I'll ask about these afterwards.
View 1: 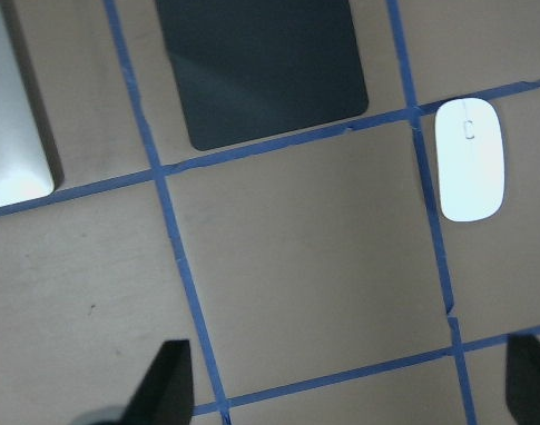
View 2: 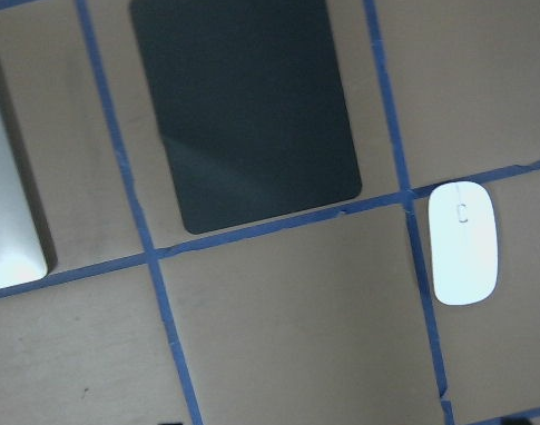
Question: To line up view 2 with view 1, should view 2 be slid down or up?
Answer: Up

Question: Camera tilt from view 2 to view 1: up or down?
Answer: Down

